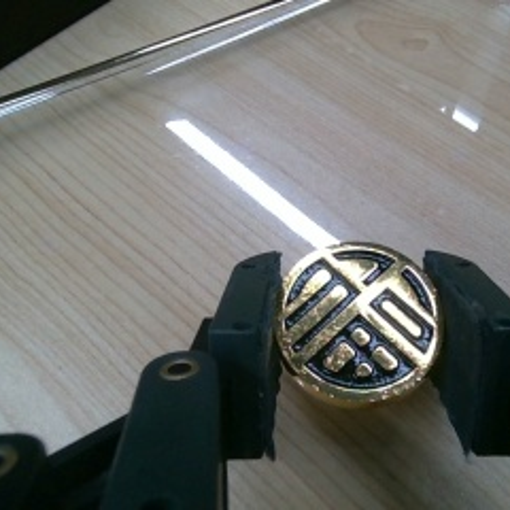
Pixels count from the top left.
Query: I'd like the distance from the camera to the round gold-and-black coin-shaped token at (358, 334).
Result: 75 millimeters
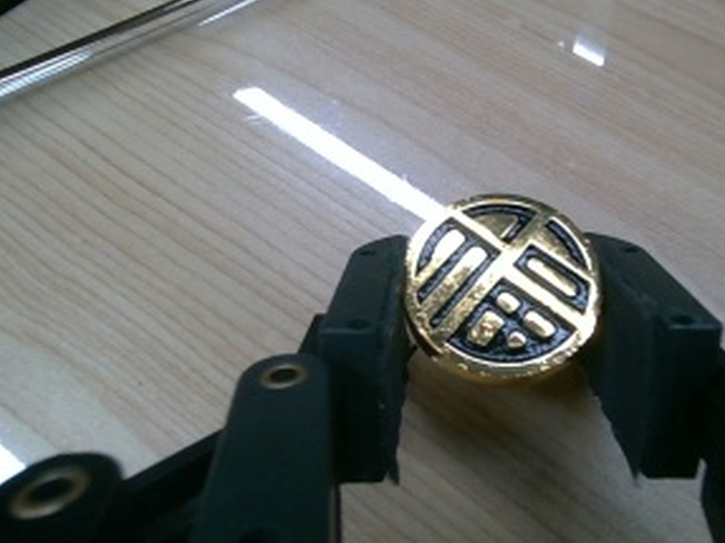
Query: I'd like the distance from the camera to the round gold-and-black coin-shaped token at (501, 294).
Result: 79 millimeters
